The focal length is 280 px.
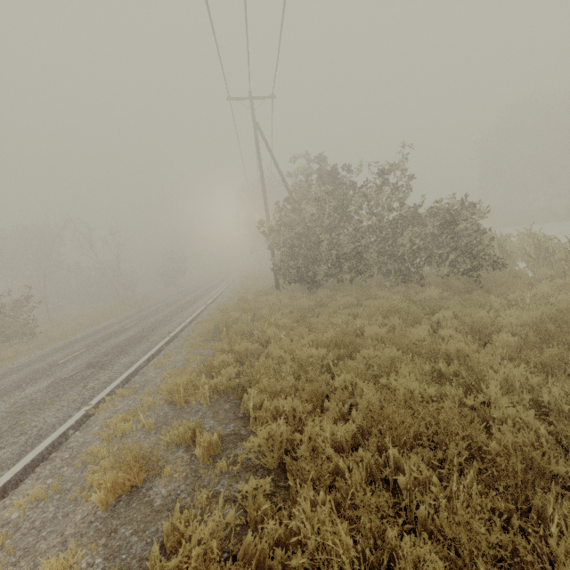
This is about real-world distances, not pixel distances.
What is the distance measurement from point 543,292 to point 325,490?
7.73 meters

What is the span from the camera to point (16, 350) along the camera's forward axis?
15.3 m

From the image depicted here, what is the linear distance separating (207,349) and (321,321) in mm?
3810

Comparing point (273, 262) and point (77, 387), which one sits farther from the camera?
point (273, 262)

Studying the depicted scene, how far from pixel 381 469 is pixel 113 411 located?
558cm

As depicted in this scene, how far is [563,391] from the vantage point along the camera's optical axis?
134 inches

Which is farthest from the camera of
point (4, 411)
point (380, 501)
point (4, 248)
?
point (4, 248)

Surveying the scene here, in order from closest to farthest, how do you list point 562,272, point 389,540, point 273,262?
1. point 389,540
2. point 562,272
3. point 273,262

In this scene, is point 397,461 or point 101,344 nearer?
point 397,461

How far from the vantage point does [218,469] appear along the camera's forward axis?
12.4ft

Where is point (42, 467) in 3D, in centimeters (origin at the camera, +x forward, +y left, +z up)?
(459, 391, -294)

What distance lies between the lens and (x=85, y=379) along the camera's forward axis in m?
7.98

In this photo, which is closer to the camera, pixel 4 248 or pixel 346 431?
pixel 346 431

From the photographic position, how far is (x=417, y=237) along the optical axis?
1120cm

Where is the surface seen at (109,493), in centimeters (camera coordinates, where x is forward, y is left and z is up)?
(359, 220, -263)

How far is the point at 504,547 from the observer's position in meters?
2.29

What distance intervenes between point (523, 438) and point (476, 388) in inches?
66.8

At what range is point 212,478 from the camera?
12.1 feet

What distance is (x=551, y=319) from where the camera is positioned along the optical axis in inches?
227

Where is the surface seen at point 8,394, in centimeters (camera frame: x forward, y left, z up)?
(791, 767, -303)

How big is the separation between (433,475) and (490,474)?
0.53m
